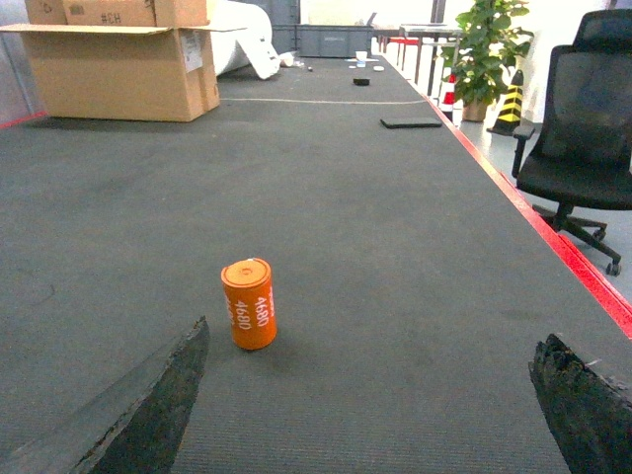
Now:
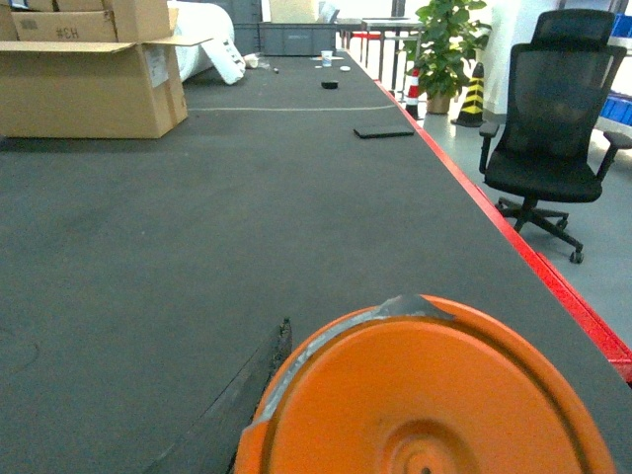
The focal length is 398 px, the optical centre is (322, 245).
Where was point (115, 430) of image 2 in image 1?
[114, 360]
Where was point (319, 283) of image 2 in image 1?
[329, 250]
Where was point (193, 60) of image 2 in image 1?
[229, 57]
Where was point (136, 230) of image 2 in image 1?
[158, 196]
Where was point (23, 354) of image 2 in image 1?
[39, 291]
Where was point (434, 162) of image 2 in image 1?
[460, 151]
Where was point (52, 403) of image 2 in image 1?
[60, 334]
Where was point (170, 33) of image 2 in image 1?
[207, 22]
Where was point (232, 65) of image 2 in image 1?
[267, 61]
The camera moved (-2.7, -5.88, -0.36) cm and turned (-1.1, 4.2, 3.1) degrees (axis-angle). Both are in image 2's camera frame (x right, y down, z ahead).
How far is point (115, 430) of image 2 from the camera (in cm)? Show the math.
Same point in image 1: (114, 360)
Lens distortion: small
With the camera's turn undone = (114, 360) rotated by (1.1, -4.2, -3.1) degrees = (83, 369)
Disparity in y = 369 - 430 = -61 px
Pixels from centre = 369 - 245 = 124 px
Depth = (focal length * move down - pixels from centre * move ahead) / disparity = (398 * (-5.88) - 124 * (-0.36)) / (-61) = (-2340.24 - (-44.64)) / (-61) = -2295.6 / (-61) = 37.6 cm
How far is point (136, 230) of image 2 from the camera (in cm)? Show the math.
Same point in image 1: (158, 196)
Lens distortion: small
With the camera's turn undone = (158, 196) rotated by (1.1, -4.2, -3.1) degrees = (120, 196)
Disparity in y = 196 - 230 = -34 px
Pixels from centre = 196 - 245 = -49 px
Depth = (focal length * move down - pixels from centre * move ahead) / disparity = (398 * (-5.88) - (-49) * (-0.36)) / (-34) = (-2340.24 - 17.64) / (-34) = -2357.88 / (-34) = 69.3 cm
